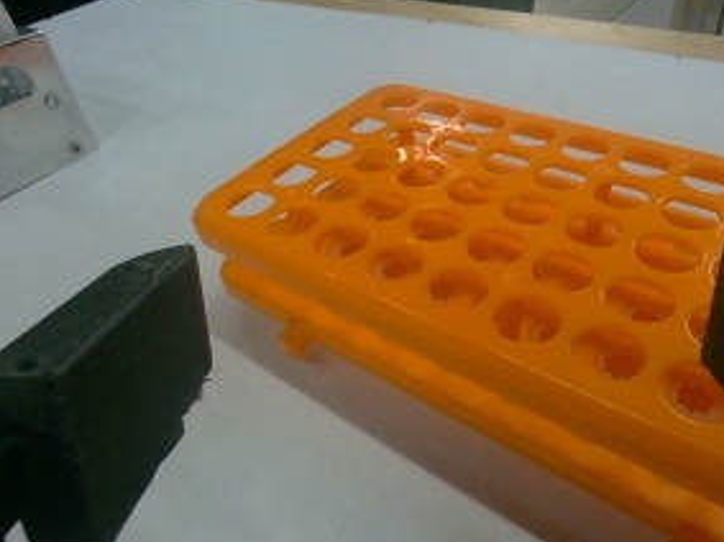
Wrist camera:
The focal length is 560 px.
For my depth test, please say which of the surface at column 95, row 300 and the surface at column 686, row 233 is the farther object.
The surface at column 686, row 233 is further away.

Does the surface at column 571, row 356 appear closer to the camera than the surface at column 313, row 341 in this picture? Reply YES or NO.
YES

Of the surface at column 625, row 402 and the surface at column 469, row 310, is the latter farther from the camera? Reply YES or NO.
YES

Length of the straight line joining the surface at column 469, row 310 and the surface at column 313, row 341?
Approximately 2.9in.

